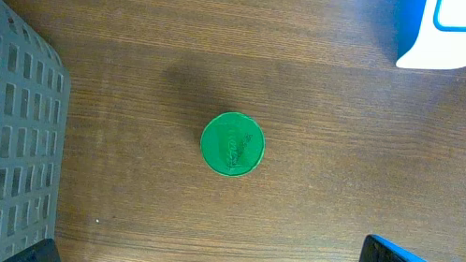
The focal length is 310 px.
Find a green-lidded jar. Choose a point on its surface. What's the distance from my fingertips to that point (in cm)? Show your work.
Where the fingertips would meet: pixel (209, 254), depth: about 9.5 cm
Green-lidded jar: pixel (232, 143), depth: about 31.1 cm
Forward = object depth - fingertip depth = 31.1 - 9.5 = 21.6 cm
Right of the fingertips: about 2.1 cm
Down from the fingertips: about -3.7 cm
Distance = sqrt(forward^2 + right^2 + down^2) = sqrt(21.6^2 + 2.1^2 + (-3.7)^2) = 22.0 cm
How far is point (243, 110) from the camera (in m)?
0.40
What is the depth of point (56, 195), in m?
0.40
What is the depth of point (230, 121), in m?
0.31
